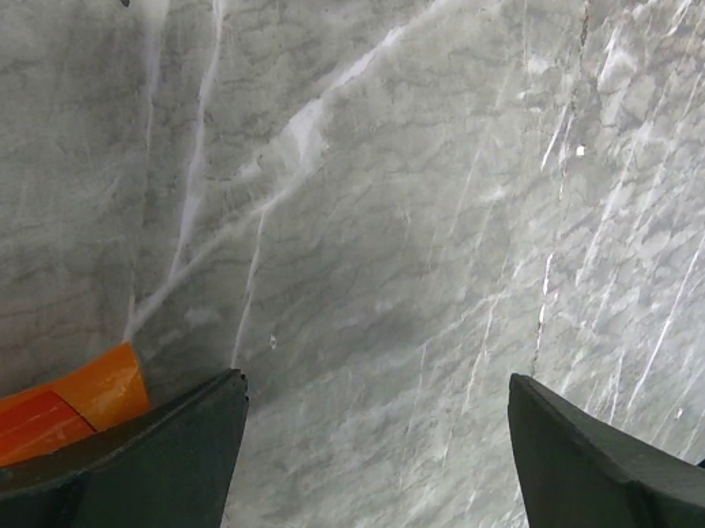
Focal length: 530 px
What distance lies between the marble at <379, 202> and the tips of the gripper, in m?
0.056 m
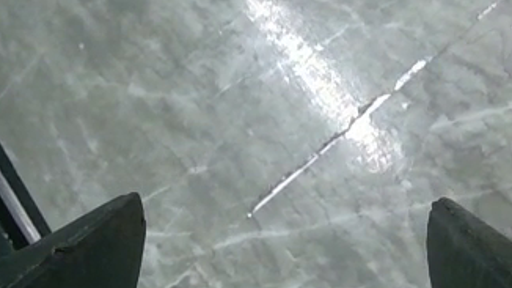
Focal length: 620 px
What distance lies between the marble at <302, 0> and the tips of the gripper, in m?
0.137 m
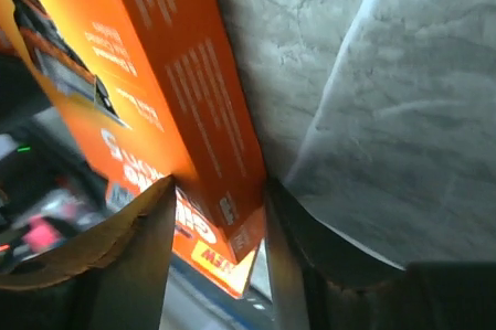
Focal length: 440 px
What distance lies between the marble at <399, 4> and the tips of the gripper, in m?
0.092 m
